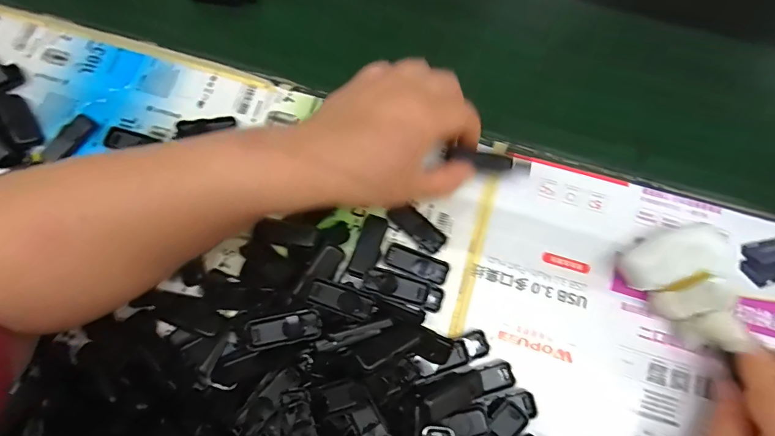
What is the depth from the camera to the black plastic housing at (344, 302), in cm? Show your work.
Edge pixels: (311, 287), (372, 312)
True span across the line of sight ≈ 4.3 cm
Span in the image = √((372 − 311)² + (312 − 287)²) = 66 px
Focal length ≈ 400 px
Depth = focal length × true span / span in the image = 400 × 4.3 / 66 = 26.1 cm
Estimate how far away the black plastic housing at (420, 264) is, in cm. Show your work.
Edge pixels: (386, 252), (446, 275)
True span across the line of sight ≈ 4.6 cm
Span in the image = √((446 − 386)² + (275 − 252)²) = 64 px
Depth = focal length × true span / span in the image = 400 × 4.6 / 64 = 28.7 cm
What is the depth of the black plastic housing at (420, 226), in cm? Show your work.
Edge pixels: (392, 208), (439, 249)
True span across the line of sight ≈ 4.6 cm
Span in the image = √((439 − 392)² + (249 − 208)²) = 62 px
Depth = focal length × true span / span in the image = 400 × 4.6 / 62 = 29.7 cm
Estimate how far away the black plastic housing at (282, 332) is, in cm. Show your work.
Edge pixels: (244, 337), (321, 321)
True span across the line of sight ≈ 5.0 cm
Span in the image = √((321 − 244)² + (337 − 321)²) = 79 px
Depth = focal length × true span / span in the image = 400 × 5.0 / 79 = 25.3 cm
